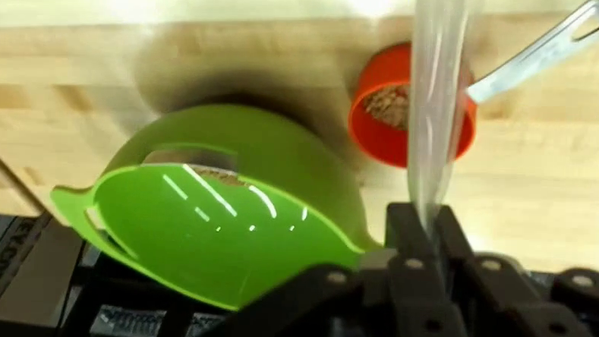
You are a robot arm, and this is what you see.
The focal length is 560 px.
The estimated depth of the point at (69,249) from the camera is 76 inches.
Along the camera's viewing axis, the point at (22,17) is 15 inches out.
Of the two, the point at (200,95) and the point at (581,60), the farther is the point at (200,95).
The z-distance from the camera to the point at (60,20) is 15 inches.
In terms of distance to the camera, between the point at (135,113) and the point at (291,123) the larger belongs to the point at (135,113).
